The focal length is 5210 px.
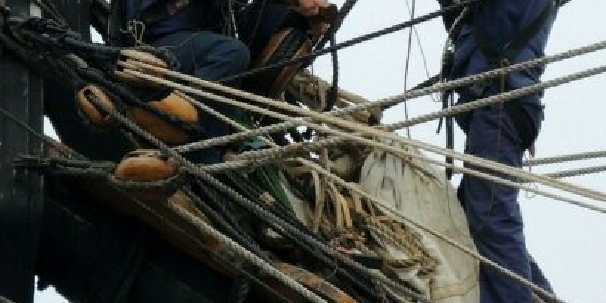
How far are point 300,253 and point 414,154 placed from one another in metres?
0.75

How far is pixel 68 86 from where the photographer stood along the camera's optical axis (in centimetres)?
1783

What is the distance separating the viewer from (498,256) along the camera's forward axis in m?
19.0

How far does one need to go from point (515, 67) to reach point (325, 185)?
6.98 feet

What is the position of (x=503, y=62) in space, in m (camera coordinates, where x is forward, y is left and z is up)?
(19.32, -0.74, 0.33)

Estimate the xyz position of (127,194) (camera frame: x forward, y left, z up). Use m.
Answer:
(17.43, 0.59, -0.14)

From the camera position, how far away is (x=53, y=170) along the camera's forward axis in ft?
56.9

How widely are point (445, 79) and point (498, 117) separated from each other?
1.27 meters

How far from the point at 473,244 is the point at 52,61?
7.61 feet

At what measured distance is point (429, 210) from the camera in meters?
19.4

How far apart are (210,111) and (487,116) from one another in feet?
6.77

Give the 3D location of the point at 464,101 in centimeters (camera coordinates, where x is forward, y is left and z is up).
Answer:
(1970, -61, 19)

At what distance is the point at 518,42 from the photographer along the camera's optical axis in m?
19.4

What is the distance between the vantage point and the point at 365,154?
19.8 meters

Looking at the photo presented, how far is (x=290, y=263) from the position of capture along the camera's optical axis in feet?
59.8

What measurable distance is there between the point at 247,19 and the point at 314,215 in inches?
30.8

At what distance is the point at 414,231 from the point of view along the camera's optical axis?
19199 mm

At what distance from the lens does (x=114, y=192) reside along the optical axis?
17.7 meters
